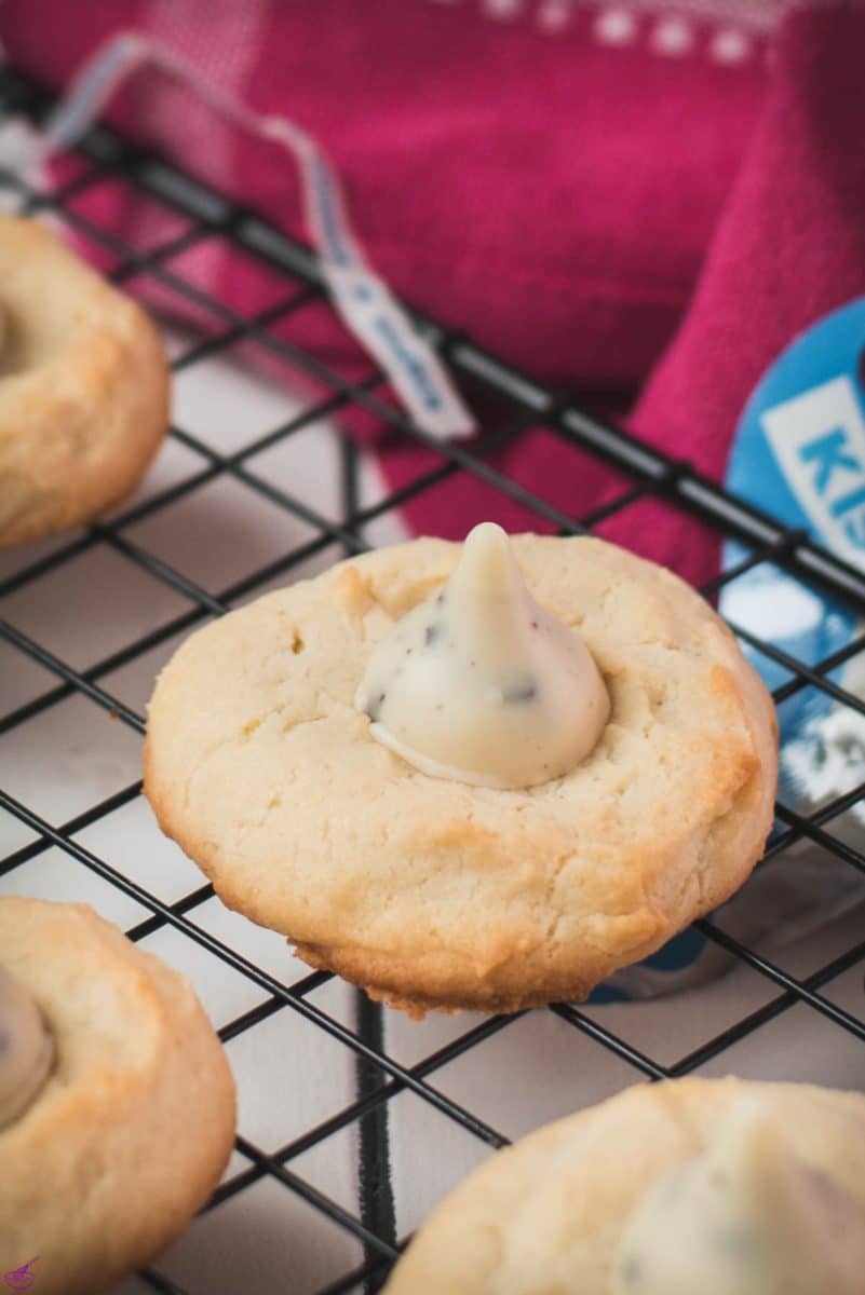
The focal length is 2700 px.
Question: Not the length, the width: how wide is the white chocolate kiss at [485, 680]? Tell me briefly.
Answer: About 1.9 centimetres.

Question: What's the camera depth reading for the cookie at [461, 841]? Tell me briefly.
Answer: About 23.1 centimetres from the camera.

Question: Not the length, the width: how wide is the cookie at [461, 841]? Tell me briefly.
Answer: About 5.5 centimetres, judging by the image.

